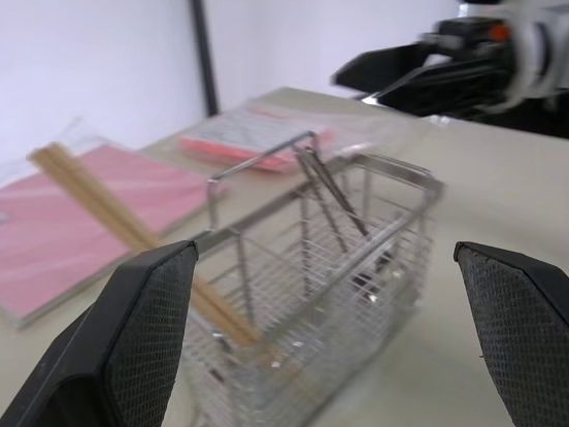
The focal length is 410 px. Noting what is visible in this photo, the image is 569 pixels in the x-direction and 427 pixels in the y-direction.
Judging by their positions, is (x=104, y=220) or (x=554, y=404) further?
(x=104, y=220)

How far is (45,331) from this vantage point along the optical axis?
0.38 metres

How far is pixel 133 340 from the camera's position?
0.212 ft

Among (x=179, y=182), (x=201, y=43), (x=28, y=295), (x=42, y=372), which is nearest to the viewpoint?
(x=42, y=372)

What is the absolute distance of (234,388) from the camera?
0.21 m

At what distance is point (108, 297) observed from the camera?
0.226ft

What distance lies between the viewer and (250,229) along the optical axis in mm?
265

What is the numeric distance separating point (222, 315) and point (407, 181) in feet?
0.55

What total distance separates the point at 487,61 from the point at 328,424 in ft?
0.89

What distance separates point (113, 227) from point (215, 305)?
0.243 ft

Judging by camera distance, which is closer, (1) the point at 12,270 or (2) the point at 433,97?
(2) the point at 433,97

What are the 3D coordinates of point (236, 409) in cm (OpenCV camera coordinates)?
(-2.7, 11.2, 22.7)

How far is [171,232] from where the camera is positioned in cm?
48.7

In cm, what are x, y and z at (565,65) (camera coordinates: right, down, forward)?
(19.0, -10.0, 27.2)

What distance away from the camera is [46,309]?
404mm

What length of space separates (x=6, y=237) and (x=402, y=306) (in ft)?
1.53

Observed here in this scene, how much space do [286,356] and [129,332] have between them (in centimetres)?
19.7

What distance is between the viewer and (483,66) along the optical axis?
259mm

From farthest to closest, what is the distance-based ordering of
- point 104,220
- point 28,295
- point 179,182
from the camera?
point 179,182, point 28,295, point 104,220

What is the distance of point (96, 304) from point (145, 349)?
0.01 metres

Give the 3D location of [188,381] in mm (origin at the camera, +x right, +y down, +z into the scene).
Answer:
(-61, 106, 254)

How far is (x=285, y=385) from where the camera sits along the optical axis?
283 millimetres

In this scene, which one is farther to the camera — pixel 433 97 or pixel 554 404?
pixel 433 97
